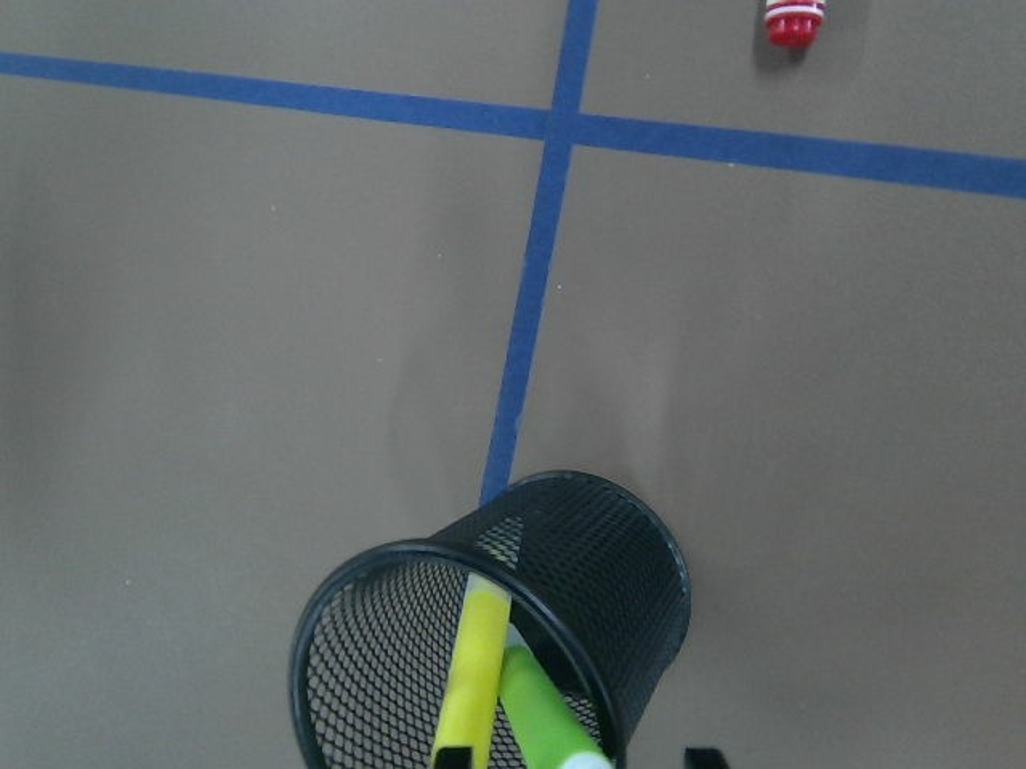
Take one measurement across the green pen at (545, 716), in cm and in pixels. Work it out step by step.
Real size: about 1.5 cm
Opposite edges: (515, 738), (566, 702)
Size in the image = sqrt((566 - 515)^2 + (738 - 702)^2) = 62 px
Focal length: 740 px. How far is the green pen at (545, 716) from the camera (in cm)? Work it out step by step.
Distance from the camera = focal length * real size / size in the image = 740 * 1.5 / 62 = 17.9 cm
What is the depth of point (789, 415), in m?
0.228
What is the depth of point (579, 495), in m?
0.237
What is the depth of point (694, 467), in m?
0.242
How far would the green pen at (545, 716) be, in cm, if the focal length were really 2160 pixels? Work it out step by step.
Distance from the camera = focal length * real size / size in the image = 2160 * 1.5 / 62 = 52.3 cm
